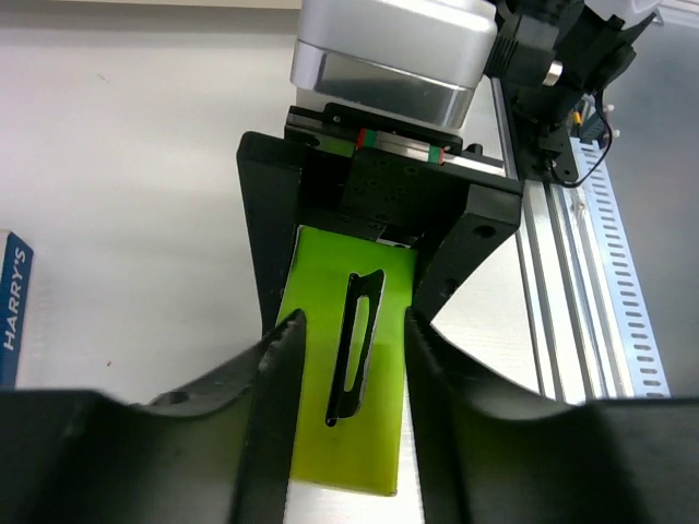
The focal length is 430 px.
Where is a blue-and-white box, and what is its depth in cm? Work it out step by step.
Position in the image: (15, 253)
Edge pixels: (16, 236), (16, 380)
Apparent size = 380 - 236 = 144 px
Actual size ≈ 10.2 cm
Depth = focal length × actual size / apparent size = 430 × 10.2 / 144 = 30.5 cm
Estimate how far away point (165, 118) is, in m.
0.407
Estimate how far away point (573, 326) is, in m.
0.397
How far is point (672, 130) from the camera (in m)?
0.552
